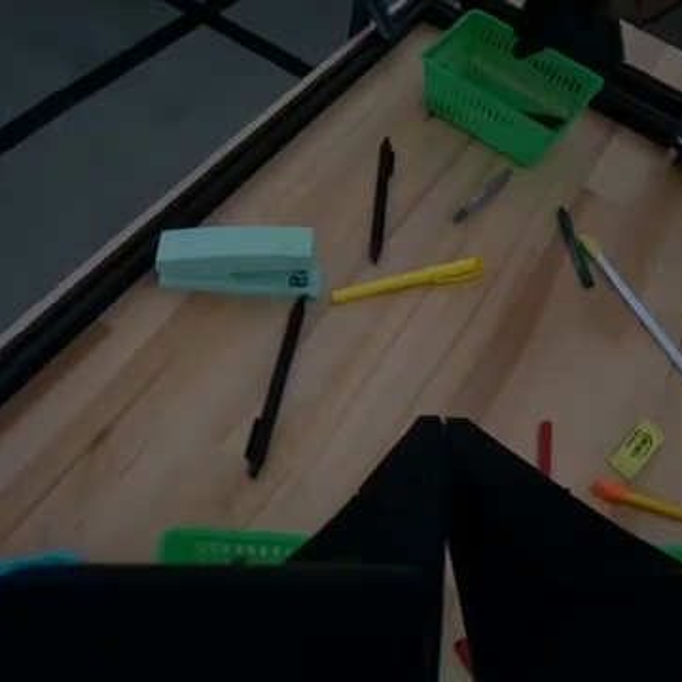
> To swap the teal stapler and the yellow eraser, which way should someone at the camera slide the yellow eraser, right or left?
left
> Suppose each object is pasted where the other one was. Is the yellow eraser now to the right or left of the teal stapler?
left
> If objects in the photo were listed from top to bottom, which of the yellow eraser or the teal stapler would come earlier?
the teal stapler
